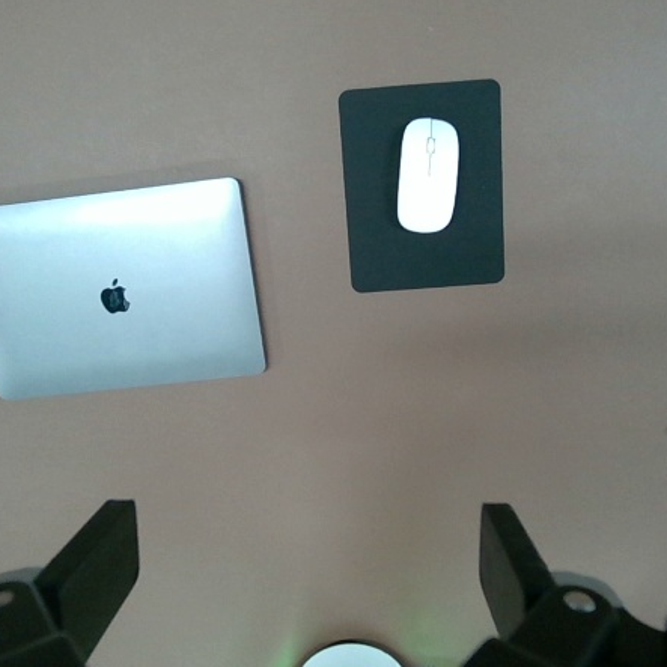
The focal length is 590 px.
### With axes x right, y down, z forward, give the vector in centimetres that goes from the camera to the laptop.
-25.9, -2.2, 62.8

### What is the position of the mouse in centimetres, measured from the camera along the axes x right, y down, z forward?
8.2, -16.3, 57.4

